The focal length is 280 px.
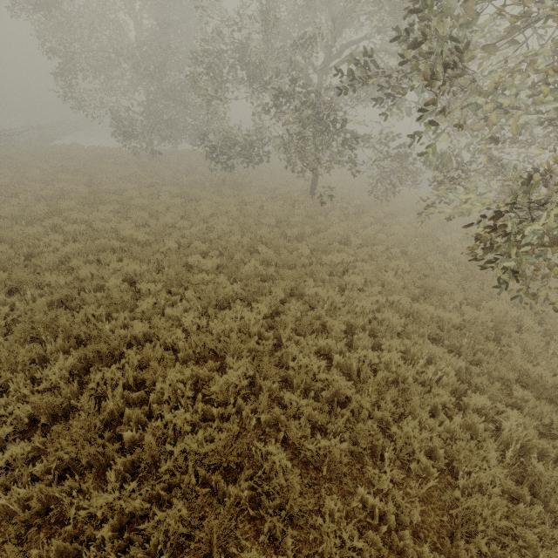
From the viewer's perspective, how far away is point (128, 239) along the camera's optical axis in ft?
31.3

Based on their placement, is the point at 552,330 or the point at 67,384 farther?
the point at 552,330

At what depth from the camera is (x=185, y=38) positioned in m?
22.2

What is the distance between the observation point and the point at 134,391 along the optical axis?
4.92 metres

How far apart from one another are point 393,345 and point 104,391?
555 centimetres

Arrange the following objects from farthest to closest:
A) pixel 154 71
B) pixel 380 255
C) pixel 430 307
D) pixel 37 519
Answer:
pixel 154 71, pixel 380 255, pixel 430 307, pixel 37 519

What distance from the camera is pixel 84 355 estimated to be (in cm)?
514

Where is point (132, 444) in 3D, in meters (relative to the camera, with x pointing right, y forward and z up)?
(-2.12, 4.05, -2.40)

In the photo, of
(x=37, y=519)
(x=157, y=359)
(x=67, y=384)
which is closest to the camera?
(x=37, y=519)

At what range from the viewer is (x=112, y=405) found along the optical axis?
4.33 metres

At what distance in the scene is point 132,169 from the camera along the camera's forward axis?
1880cm

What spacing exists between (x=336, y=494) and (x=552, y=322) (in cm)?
745

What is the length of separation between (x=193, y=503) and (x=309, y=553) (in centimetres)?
152

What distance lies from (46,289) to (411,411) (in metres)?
8.50

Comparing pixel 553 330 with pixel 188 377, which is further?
pixel 553 330

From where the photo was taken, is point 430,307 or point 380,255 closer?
point 430,307

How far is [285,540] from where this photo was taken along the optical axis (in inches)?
125

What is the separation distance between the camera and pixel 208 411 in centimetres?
449

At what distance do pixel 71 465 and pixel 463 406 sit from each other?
6.24m

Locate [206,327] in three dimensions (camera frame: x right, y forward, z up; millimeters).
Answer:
(-1705, 6535, -1133)

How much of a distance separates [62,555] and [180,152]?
30701 millimetres

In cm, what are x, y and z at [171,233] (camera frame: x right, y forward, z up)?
(-414, 1073, 176)

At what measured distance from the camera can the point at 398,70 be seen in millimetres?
6066
